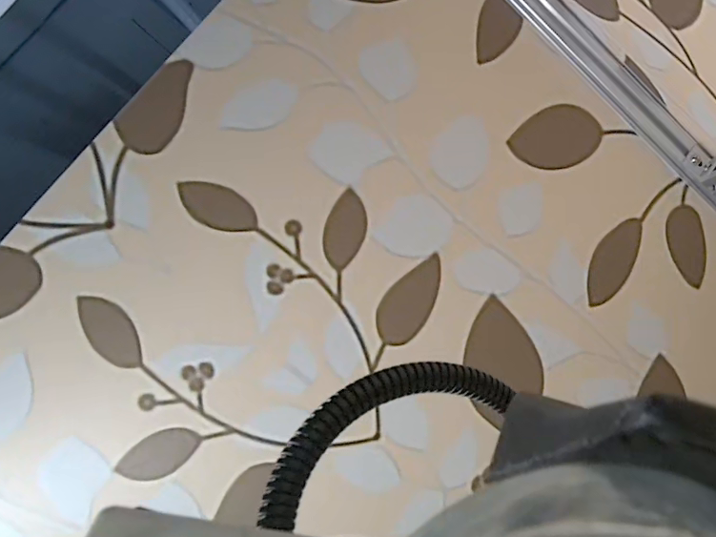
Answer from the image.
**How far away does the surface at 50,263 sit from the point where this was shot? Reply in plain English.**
The photo places the surface at 50,263 at a depth of 83.6 centimetres.

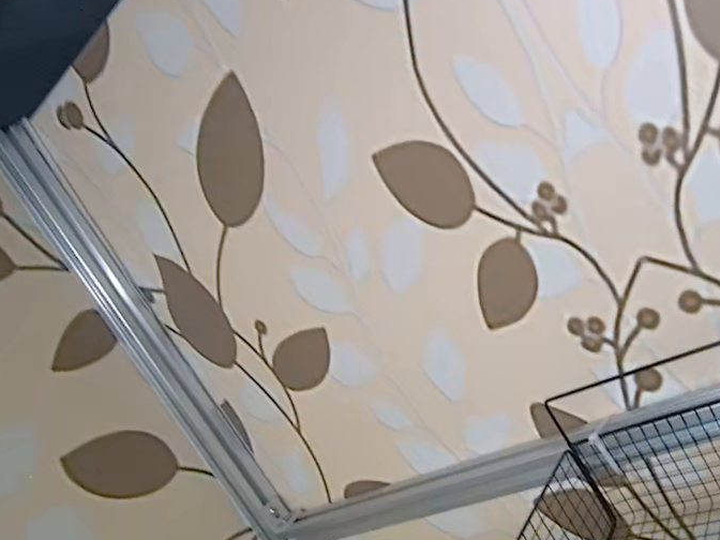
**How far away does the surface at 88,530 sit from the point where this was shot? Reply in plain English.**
The photo places the surface at 88,530 at a depth of 88.0 centimetres.

